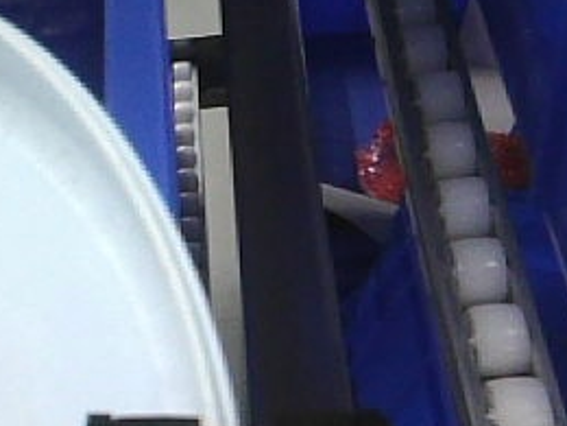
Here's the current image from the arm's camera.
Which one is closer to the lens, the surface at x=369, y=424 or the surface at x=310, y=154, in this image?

the surface at x=369, y=424

